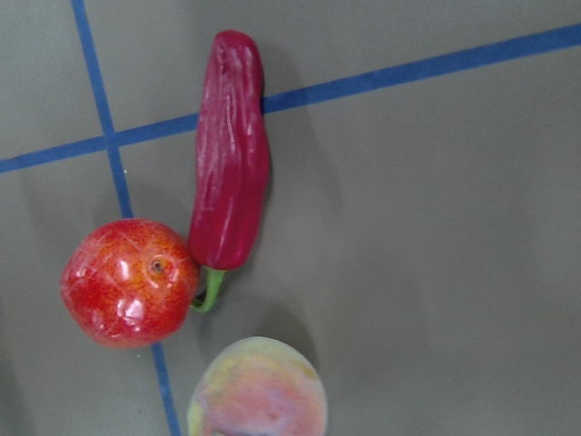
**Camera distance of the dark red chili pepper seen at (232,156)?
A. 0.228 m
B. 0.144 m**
A.

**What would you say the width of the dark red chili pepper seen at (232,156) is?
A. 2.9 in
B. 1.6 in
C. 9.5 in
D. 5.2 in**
B.

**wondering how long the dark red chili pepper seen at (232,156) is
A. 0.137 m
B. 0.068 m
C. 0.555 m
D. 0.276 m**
A.

